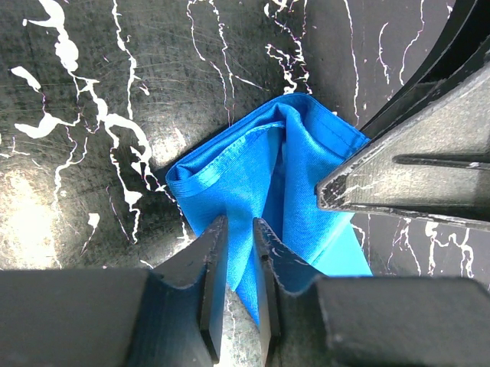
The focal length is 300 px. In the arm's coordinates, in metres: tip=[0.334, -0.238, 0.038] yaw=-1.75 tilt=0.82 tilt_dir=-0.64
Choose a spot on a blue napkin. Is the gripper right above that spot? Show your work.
Blue napkin: pixel (261, 168)
Going straight down, the gripper lands at: (232, 219)
Gap right in the picture ≈ 0.017 m
Gap up in the picture ≈ 0.026 m
Picture right, in the arm's axes = (cos(yaw), sin(yaw)) = (cos(-1.75), sin(-1.75)) = (-0.178, -0.984)
Picture up, in the arm's axes = (-sin(yaw), cos(yaw)) = (0.984, -0.178)
Move = gap right × picture right + gap up × picture up = 0.017 × (-0.178, -0.984) + 0.026 × (0.984, -0.178) = (0.023, -0.021) m
New position = tip + move = (0.334, -0.238) + (0.023, -0.021) = (0.357, -0.259) m
Distance to move = √(0.023² + (-0.021)²) = 0.031 m
Lined up (within 0.02 m)? 0.031 ≥ 0.02, so no
